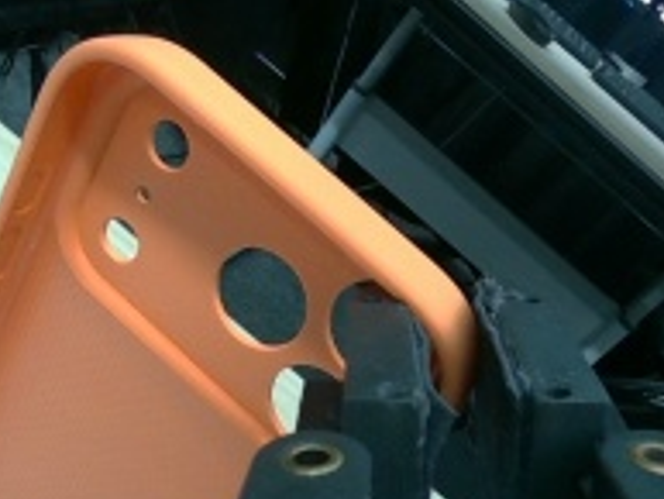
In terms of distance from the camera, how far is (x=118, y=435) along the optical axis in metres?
0.139

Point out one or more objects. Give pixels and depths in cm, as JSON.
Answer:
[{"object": "orange phone case", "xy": [118, 369], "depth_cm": 13.0}]

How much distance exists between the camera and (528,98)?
946 mm

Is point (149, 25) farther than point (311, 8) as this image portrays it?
Yes

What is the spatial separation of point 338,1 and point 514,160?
1.779 ft

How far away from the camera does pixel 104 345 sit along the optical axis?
5.02 inches

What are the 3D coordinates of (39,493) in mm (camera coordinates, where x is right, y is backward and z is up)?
(-61, -157, -51)

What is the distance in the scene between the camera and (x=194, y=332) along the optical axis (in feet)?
0.392

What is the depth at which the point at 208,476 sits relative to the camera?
133 mm

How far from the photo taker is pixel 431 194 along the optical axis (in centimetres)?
165.9

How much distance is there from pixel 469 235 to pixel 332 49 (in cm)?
55.3

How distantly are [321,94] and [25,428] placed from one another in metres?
1.756

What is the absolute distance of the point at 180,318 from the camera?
0.119 metres

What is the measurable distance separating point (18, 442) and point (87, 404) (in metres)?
0.025

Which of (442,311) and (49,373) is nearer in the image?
(442,311)

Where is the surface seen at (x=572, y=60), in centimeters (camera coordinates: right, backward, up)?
(40.4, -124.5, 31.5)

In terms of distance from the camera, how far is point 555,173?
1.742 meters

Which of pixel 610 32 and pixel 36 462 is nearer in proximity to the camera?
pixel 36 462
